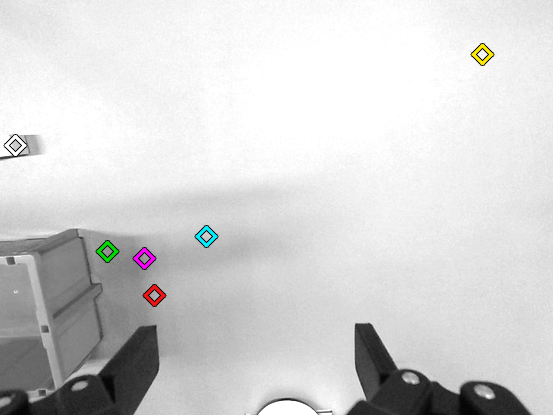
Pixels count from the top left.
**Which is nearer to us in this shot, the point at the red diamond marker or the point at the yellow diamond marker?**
the point at the yellow diamond marker

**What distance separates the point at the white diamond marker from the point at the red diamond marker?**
36.3 centimeters

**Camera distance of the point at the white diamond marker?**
57.8 centimeters

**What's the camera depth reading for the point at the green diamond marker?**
64.9 centimeters

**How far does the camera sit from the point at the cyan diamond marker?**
63.5 centimeters

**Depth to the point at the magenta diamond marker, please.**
64.9 centimeters

